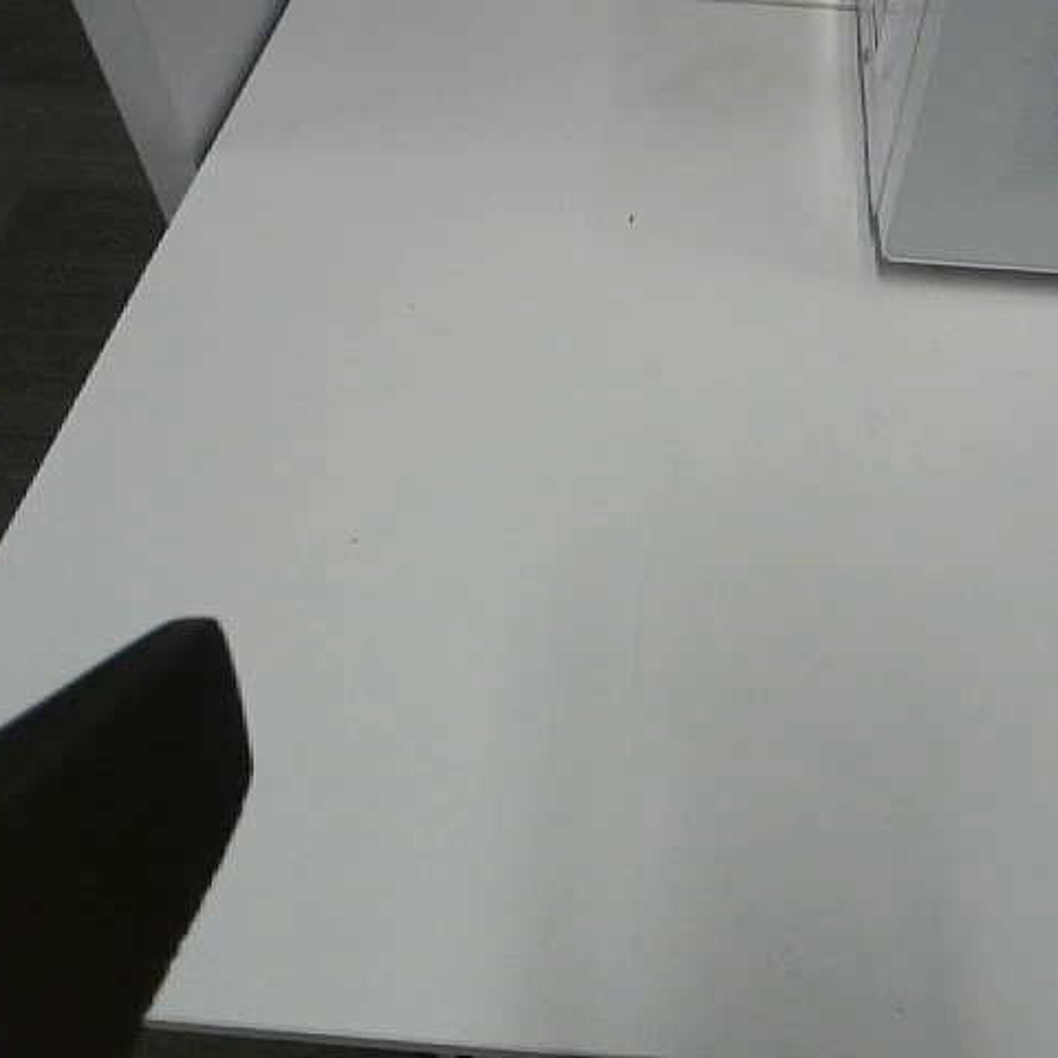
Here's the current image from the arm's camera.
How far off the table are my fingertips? Approximately 0.265 m.
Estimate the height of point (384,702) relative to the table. Approximately 0.000 m.
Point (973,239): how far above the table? Approximately 0.035 m.
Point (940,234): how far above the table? Approximately 0.039 m.
